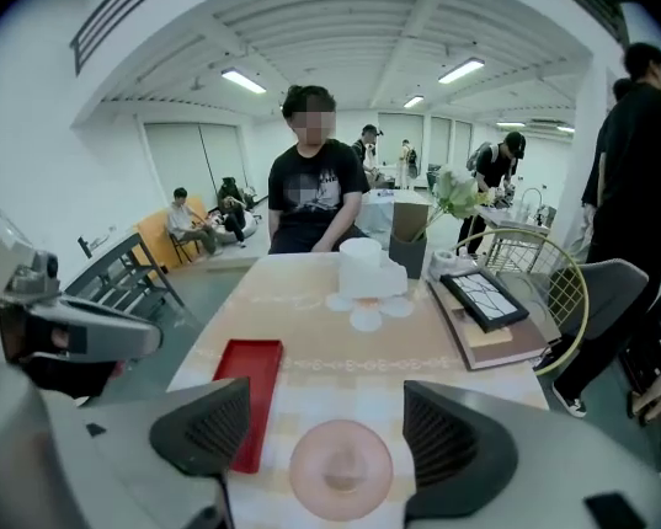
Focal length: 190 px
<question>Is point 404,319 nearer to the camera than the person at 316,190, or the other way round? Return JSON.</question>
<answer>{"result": "point 404,319"}</answer>
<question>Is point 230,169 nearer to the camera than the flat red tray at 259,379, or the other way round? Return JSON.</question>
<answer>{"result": "flat red tray at 259,379"}</answer>
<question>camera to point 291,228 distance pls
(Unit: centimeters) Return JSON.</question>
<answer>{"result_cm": 91.4}</answer>
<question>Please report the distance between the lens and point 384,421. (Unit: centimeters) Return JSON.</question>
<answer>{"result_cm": 17.7}</answer>
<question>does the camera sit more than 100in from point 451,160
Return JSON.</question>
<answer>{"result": true}</answer>
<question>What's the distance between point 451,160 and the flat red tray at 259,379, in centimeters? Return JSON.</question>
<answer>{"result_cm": 661.2}</answer>
